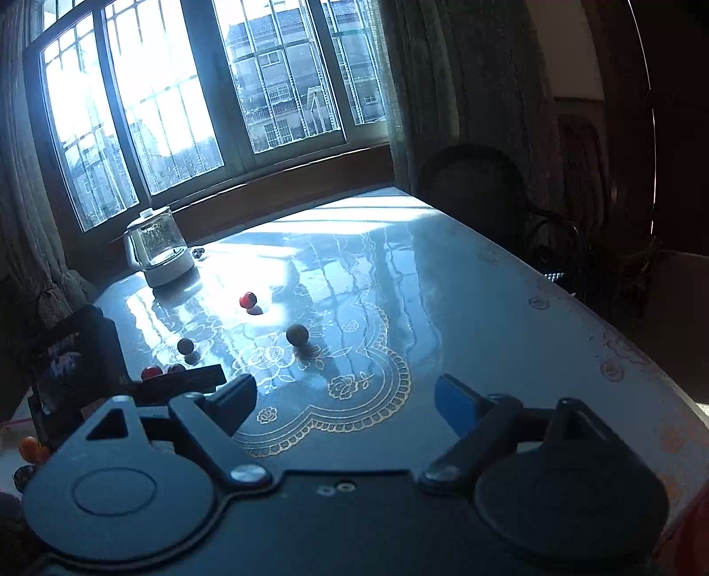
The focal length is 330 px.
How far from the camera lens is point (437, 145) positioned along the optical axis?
44.75 inches

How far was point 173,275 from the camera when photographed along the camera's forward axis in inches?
26.00

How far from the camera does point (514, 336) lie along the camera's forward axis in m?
0.290

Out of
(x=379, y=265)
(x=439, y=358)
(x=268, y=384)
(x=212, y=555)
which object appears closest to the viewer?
(x=212, y=555)

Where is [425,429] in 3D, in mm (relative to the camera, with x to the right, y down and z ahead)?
(59, 97, 233)

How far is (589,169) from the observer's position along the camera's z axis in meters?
1.204

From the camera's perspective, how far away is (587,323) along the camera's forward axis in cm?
27.1

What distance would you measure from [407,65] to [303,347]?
42.76 inches

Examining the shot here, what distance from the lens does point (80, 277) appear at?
1116mm

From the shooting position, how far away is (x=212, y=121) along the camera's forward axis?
1.110m

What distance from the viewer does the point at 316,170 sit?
46.43 inches

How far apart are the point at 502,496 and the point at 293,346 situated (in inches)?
12.88

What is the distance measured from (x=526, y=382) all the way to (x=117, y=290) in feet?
3.174

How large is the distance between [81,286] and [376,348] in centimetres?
144.8

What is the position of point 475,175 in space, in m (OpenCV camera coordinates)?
(0.485, -0.485, 1.132)

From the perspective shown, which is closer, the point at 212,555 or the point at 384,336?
the point at 212,555

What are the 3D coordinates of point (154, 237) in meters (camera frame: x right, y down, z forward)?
(-0.448, -0.149, 0.655)

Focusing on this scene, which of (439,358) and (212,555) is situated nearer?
(212,555)

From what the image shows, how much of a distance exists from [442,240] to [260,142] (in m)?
1.038

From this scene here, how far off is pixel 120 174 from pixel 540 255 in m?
1.811

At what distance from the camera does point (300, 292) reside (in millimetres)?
477

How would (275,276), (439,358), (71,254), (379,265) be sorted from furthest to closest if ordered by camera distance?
1. (71,254)
2. (275,276)
3. (379,265)
4. (439,358)
